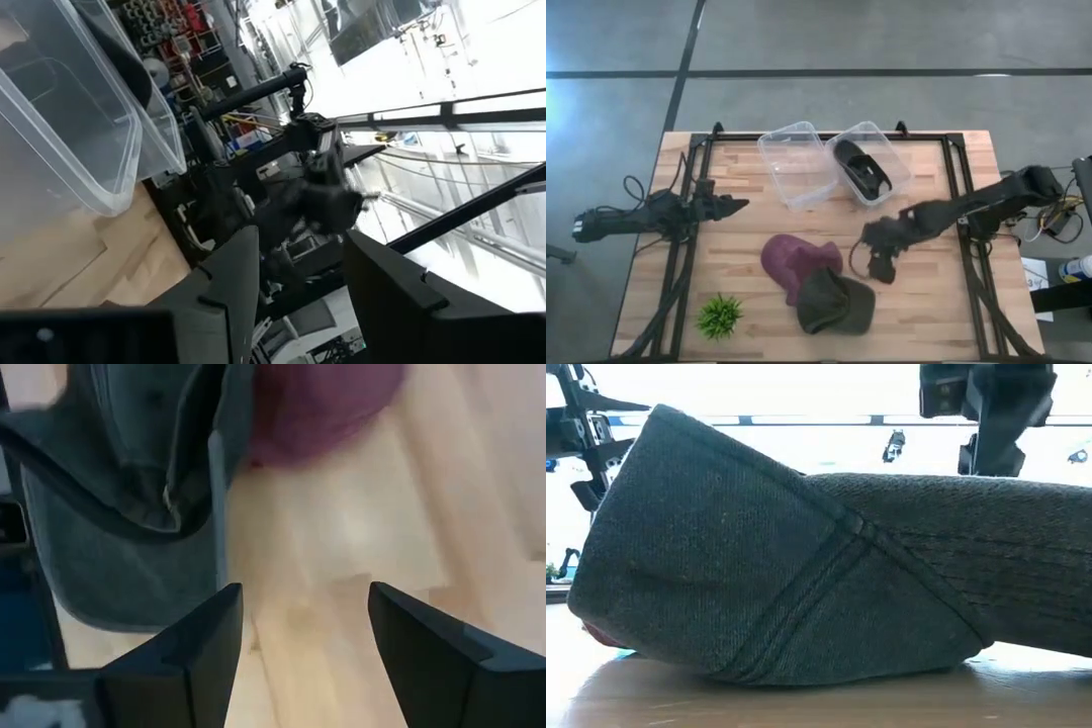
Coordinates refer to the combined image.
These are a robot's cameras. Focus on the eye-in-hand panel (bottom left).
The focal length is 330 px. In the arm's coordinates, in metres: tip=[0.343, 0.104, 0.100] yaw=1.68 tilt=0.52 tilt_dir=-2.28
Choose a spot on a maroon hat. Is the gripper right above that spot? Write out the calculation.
Maroon hat: at (313, 405)
Where the gripper would land: (363, 576)
Offset right in the picture: about -0.029 m
Offset up in the picture: about 0.111 m
Picture right, in the arm's axes = (cos(yaw), sin(yaw)) = (cos(1.68), sin(1.68)) = (-0.109, 0.994)
Picture up, in the arm's axes = (-sin(yaw), cos(yaw)) = (-0.994, -0.109)
Move = offset right * picture right + offset up * picture up = -0.029 * (-0.109, 0.994) + 0.111 * (-0.994, -0.109) = (-0.107, -0.041) m
Target = tip + move = (0.343, 0.104) + (-0.107, -0.041) = (0.236, 0.063) m
Distance to move = sqrt((-0.107)^2 + (-0.041)^2) = 0.115 m
Lined up (within 0.02 m)? 0.115 >= 0.02, so no
